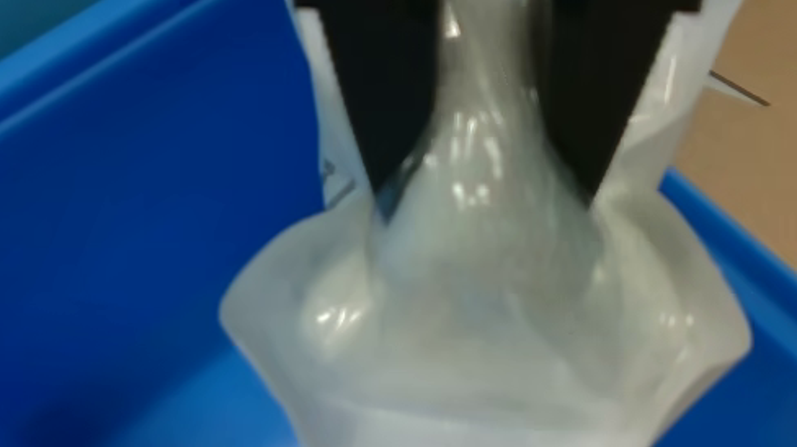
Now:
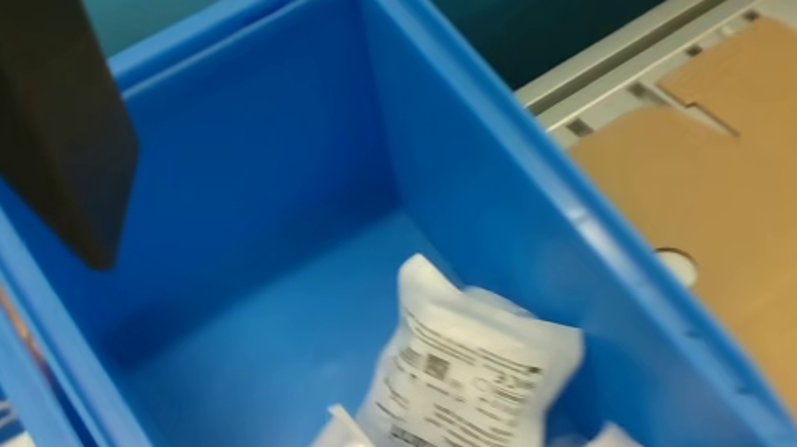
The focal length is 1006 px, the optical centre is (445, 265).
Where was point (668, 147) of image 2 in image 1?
[692, 130]
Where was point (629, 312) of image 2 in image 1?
[767, 364]
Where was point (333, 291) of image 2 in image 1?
hidden
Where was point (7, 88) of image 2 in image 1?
moved
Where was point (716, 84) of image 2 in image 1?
[733, 51]
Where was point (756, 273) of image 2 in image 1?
out of view
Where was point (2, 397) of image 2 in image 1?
out of view
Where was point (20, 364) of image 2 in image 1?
out of view
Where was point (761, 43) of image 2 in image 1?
out of view
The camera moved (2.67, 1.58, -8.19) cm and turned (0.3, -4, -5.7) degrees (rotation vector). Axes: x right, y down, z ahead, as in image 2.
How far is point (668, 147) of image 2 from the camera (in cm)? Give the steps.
In image 1: (692, 130)
Lens distortion: small
With the camera's turn undone = (692, 130) rotated by (-0.3, 4, 5.7) degrees = (780, 162)
Shift in x = 780 - 668 = 112 px
Pixels from centre = 780 - 445 = 335 px
Depth = (focal length * move right - pixels from centre * move ahead) / shift = (1006 * 2.67 - 335 * (-8.19)) / 112 = (2686.02 - (-2743.65)) / 112 = 5429.67 / 112 = 48.5 cm
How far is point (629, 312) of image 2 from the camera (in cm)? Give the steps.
In image 1: (767, 364)
Lens distortion: small
With the camera's turn undone = (767, 364) rotated by (-0.3, 4, 5.7) degrees = (834, 408)
Shift in x = 834 - 629 = 205 px
Pixels from centre = 834 - 445 = 389 px
Depth = (focal length * move right - pixels from centre * move ahead) / shift = (1006 * 2.67 - 389 * (-8.19)) / 205 = (2686.02 - (-3185.91)) / 205 = 5871.93 / 205 = 28.6 cm
